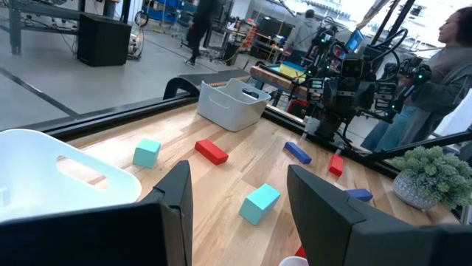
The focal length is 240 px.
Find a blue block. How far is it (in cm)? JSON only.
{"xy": [259, 202], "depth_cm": 32.5}
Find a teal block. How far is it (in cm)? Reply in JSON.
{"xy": [146, 151], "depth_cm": 34.4}
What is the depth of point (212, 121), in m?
0.587
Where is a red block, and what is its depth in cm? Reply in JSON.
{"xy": [205, 147], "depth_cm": 43.6}
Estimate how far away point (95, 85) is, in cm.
257.9
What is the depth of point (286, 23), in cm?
390.2
